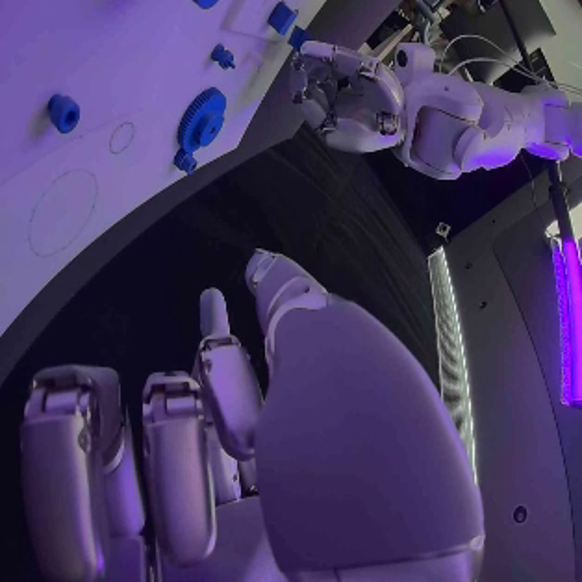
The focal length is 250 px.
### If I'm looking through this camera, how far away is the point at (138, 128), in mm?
Roughly 163 mm.

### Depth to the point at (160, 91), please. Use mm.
160 mm, roughly.

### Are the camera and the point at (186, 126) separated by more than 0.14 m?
yes

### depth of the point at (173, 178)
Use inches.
10.1 in from the camera.

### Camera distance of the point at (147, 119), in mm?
Around 166 mm.

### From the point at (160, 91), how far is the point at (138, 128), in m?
About 0.029 m.

